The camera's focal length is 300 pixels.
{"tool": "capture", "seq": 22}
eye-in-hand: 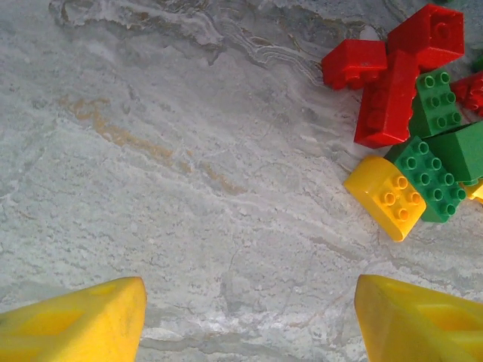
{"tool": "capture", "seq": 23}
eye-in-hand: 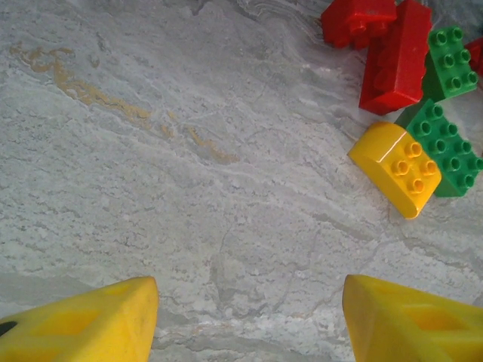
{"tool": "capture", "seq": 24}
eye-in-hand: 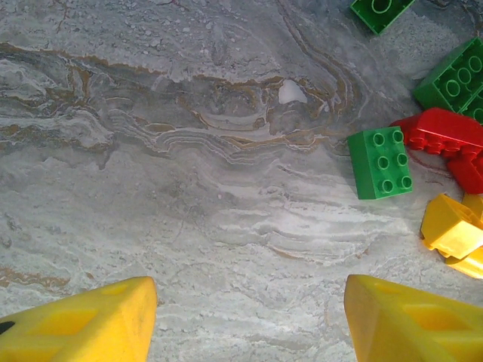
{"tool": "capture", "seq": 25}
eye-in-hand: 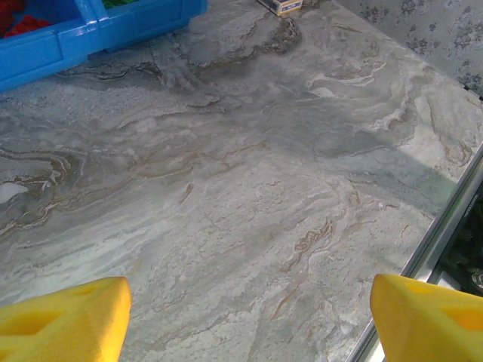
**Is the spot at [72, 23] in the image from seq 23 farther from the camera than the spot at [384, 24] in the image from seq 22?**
No.

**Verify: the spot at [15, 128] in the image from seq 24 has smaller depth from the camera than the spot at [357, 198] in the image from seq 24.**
Yes.

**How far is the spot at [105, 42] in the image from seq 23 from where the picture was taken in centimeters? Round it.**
16 cm.

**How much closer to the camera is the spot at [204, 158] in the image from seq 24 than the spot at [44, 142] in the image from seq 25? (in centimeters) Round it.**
9 cm.

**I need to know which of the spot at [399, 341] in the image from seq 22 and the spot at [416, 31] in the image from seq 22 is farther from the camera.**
The spot at [416, 31] in the image from seq 22.

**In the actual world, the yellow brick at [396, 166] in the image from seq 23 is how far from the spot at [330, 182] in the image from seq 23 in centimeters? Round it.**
4 cm.

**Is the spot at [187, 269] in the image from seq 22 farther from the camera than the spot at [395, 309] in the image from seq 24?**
Yes.

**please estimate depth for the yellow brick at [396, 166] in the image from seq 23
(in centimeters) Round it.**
18 cm.

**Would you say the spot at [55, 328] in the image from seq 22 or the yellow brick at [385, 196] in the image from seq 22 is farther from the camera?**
The yellow brick at [385, 196] in the image from seq 22.

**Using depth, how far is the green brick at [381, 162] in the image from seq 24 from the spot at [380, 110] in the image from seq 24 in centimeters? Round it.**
5 cm.

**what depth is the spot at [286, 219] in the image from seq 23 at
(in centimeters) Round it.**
18 cm.

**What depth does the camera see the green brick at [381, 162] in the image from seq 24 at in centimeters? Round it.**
20 cm.

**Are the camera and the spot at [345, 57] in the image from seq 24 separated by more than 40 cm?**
No.

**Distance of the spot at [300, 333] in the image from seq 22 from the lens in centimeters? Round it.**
20 cm.

